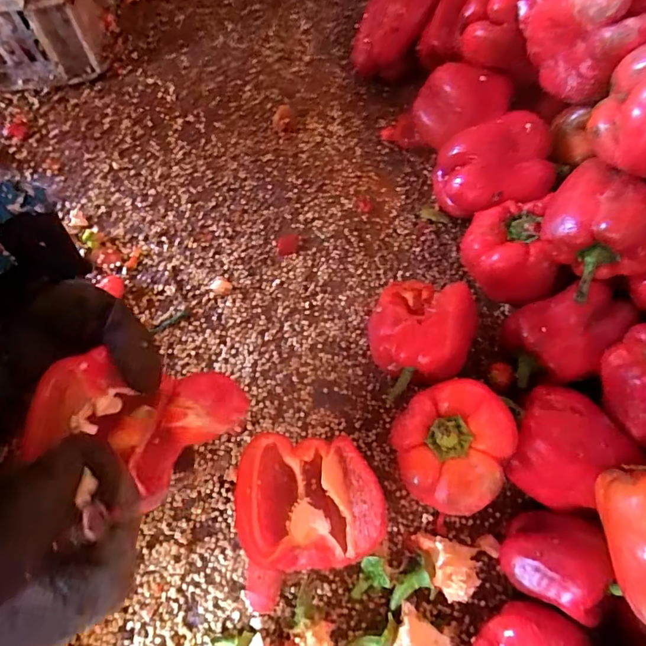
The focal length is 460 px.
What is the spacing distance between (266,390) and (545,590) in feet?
0.89

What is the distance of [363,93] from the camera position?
575 mm

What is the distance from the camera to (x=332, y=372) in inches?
17.51

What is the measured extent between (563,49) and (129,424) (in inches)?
18.88

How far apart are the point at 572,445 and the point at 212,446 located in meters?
0.30

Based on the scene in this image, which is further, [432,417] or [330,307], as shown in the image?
[330,307]

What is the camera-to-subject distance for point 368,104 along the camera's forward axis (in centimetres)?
57.2

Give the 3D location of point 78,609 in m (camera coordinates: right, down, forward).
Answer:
(-0.118, 0.138, 0.222)

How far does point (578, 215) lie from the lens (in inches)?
14.25

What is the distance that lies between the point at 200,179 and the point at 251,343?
0.659 ft

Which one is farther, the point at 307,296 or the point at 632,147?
the point at 307,296

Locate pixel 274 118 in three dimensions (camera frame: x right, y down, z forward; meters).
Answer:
(-0.057, -0.242, 0.547)

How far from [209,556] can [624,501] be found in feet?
1.02

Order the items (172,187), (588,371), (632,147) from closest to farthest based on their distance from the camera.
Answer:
(632,147), (588,371), (172,187)

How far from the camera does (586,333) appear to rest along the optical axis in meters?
0.40

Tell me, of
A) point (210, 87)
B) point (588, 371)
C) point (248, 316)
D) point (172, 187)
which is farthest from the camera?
point (210, 87)

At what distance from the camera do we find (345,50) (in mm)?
599

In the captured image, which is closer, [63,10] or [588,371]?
[588,371]

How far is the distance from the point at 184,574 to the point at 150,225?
33.8cm

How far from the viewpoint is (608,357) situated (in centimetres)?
37.0

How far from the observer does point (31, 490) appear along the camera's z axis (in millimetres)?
232

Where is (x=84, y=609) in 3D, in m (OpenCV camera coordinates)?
(-0.116, 0.139, 0.224)

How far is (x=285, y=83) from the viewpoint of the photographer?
1.903ft
